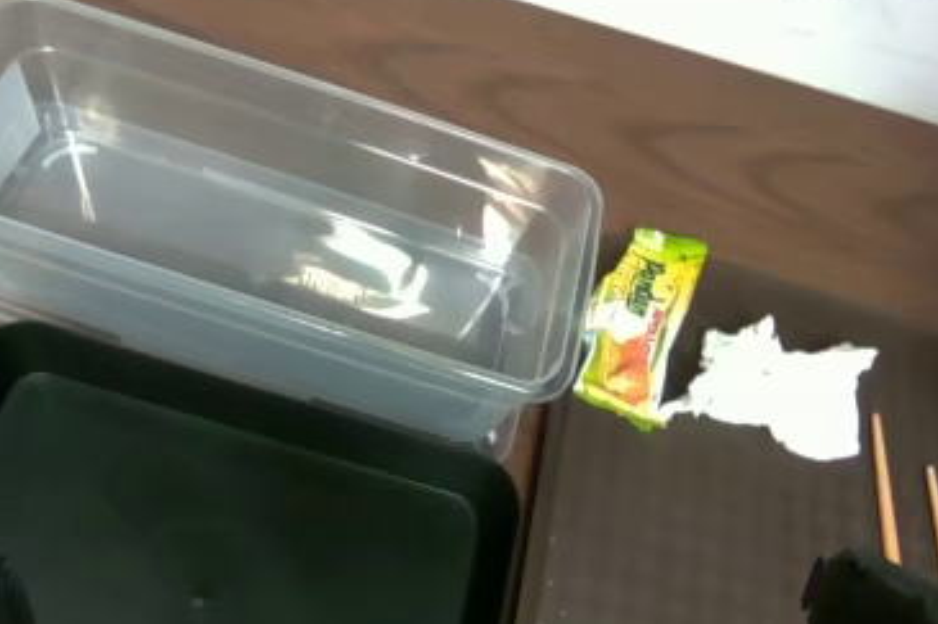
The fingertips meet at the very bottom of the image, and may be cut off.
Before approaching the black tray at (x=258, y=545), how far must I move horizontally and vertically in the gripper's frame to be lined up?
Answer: Shift 7.5 cm left and 21.1 cm down.
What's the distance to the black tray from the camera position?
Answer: Roughly 40.3 cm.
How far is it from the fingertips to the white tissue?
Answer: Around 44.0 cm, I'd say.
